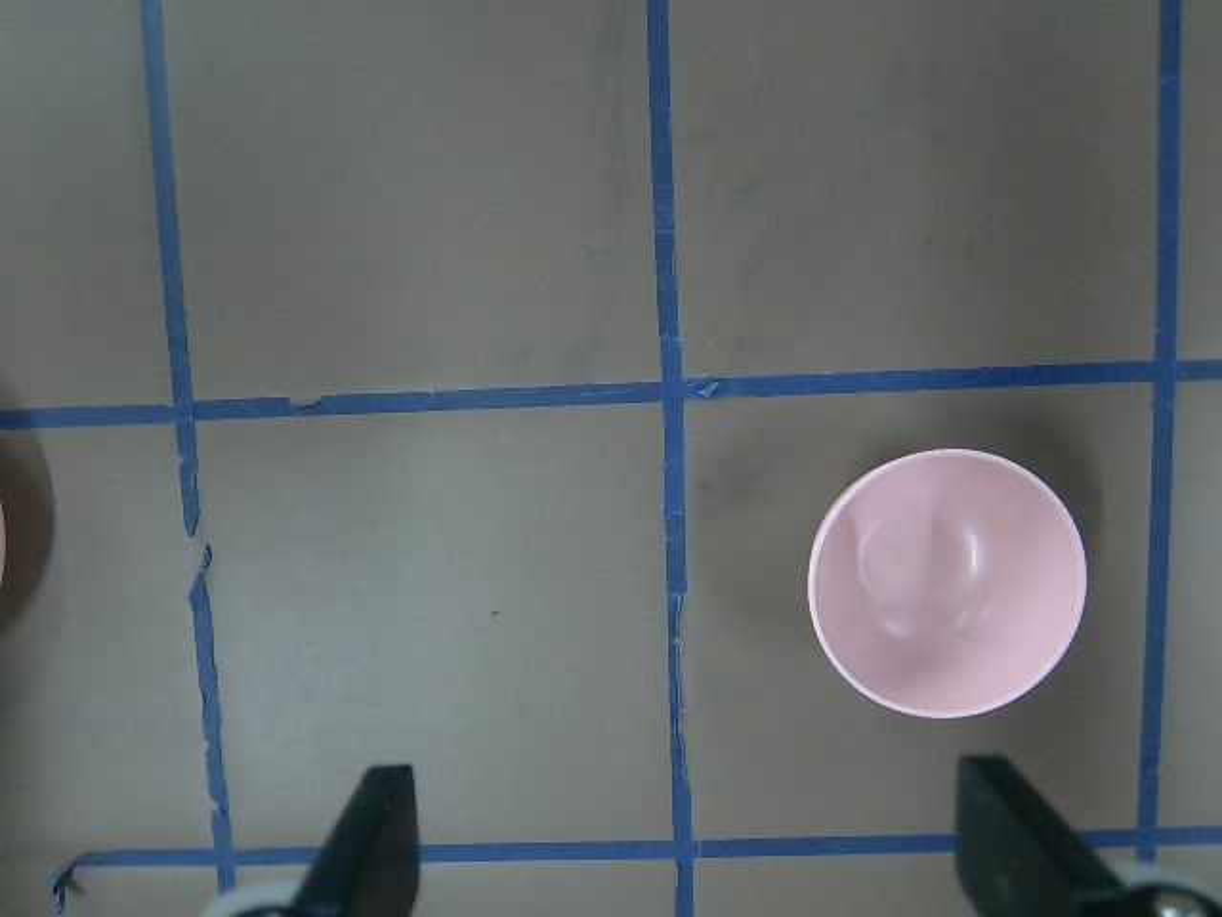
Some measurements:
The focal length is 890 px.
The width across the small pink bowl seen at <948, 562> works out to 12 cm.
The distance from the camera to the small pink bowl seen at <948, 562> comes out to 44 cm.
